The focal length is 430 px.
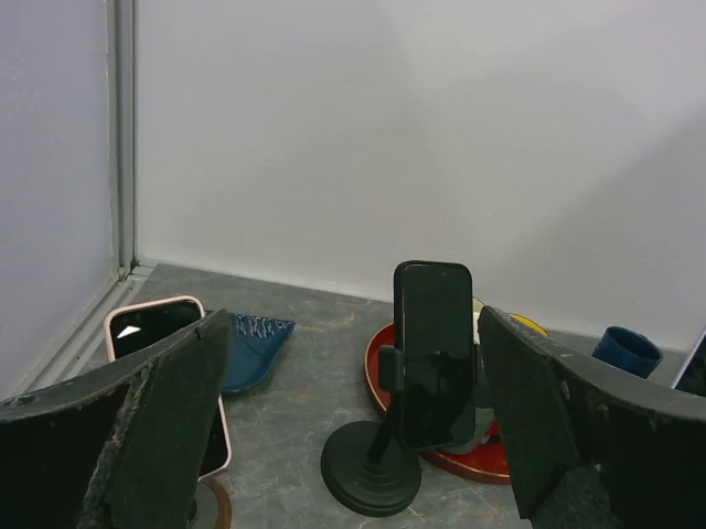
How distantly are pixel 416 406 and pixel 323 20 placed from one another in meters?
0.55

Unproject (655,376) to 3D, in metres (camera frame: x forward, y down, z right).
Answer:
(0.798, 0.206, 0.554)

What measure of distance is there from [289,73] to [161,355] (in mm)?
631

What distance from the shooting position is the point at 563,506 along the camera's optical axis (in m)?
0.09

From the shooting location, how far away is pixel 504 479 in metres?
0.49

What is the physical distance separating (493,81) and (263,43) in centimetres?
35.4

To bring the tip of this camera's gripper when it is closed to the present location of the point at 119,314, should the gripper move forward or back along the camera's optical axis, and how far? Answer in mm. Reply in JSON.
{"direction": "forward", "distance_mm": 181}

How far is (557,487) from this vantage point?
0.09 metres

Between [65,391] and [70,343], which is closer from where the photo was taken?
[65,391]

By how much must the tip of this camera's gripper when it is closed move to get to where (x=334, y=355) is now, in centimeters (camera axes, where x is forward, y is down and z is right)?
(48.9, 11.3, -3.5)

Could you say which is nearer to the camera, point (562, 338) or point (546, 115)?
point (546, 115)

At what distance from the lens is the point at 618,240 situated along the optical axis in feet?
2.67

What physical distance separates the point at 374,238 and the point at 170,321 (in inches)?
18.77

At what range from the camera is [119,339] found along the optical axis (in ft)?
1.08

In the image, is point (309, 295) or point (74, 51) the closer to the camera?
point (74, 51)

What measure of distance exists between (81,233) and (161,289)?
13.8 cm

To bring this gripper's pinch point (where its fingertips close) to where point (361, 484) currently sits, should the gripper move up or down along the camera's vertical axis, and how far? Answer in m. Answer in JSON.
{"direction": "down", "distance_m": 0.208}

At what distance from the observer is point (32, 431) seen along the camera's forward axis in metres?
0.06

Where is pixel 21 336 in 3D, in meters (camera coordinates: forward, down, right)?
(0.510, 0.084, -0.403)

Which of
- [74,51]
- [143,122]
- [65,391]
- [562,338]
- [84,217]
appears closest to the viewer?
[65,391]

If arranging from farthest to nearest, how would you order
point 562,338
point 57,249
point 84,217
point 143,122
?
point 562,338
point 143,122
point 84,217
point 57,249

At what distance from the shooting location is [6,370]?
1.607 ft

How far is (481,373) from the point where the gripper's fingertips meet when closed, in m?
0.26

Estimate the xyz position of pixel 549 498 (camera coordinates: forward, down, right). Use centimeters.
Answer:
(9.5, 5.2, 4.2)

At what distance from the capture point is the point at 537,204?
0.77 meters

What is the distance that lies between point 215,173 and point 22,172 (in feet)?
0.93

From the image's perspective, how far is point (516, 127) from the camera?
704 mm
